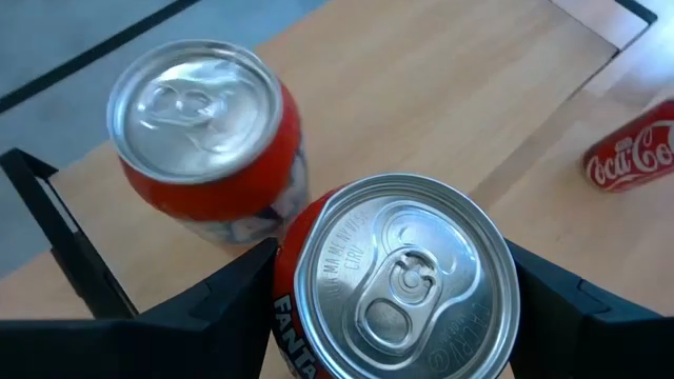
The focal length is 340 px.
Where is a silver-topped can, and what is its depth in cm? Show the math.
Pixel: (396, 290)
Edges: (275, 275), (516, 275)
Size in the image = 516 - 275 = 241 px
Actual size ≈ 5.7 cm
Depth = focal length * actual size / size in the image = 340 * 5.7 / 241 = 8.0 cm
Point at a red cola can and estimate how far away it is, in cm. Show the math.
Pixel: (628, 159)
Edges: (623, 126), (653, 178)
Size in the image = sqrt((653 - 623)^2 + (178 - 126)^2) = 60 px
Actual size ≈ 6.0 cm
Depth = focal length * actual size / size in the image = 340 * 6.0 / 60 = 34.0 cm
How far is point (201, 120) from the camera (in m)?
0.104
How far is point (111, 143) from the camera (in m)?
0.238
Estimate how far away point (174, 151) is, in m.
0.102
